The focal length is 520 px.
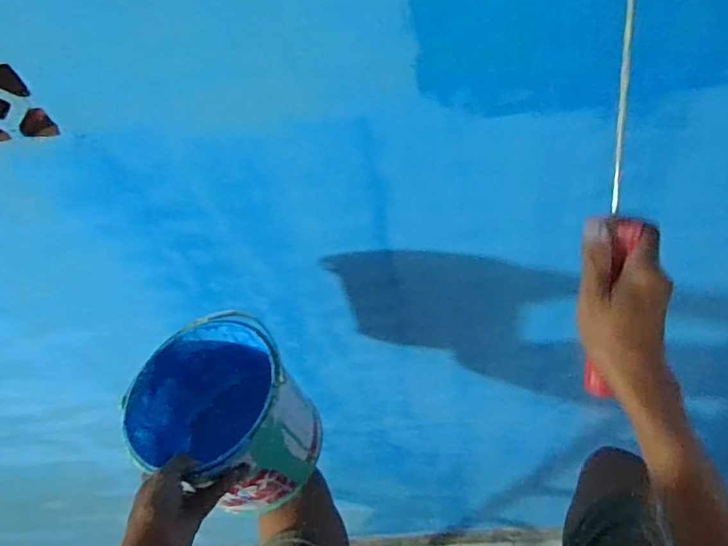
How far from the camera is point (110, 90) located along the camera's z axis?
0.622 meters

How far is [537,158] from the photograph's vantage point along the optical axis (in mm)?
629

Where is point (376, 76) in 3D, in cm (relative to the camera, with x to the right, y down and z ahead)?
(1.6, -22.4, 57.7)

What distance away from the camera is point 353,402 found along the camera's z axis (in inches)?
48.40

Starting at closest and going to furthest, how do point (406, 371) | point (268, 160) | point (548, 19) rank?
point (548, 19)
point (268, 160)
point (406, 371)

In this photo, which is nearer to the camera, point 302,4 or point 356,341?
point 302,4

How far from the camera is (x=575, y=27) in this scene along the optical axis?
49.8 cm

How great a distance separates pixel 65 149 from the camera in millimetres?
668

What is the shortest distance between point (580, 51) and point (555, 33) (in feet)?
0.109

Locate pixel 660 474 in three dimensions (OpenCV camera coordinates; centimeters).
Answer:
(20.2, 13.7, 34.5)

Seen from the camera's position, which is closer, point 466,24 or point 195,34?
point 466,24

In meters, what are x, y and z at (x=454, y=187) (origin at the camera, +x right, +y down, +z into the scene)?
(0.124, -0.116, 0.684)

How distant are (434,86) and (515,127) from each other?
0.110m

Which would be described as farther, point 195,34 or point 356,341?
point 356,341

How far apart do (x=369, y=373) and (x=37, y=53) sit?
0.818 metres

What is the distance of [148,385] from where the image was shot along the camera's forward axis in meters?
0.664

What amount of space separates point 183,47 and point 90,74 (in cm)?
11.1

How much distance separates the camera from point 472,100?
573 mm

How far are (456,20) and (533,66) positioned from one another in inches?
3.93

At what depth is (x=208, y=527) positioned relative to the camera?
2480 mm

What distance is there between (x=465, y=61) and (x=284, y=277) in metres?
0.469

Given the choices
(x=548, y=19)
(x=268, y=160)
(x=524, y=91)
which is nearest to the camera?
(x=548, y=19)

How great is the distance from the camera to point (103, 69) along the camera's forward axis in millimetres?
606
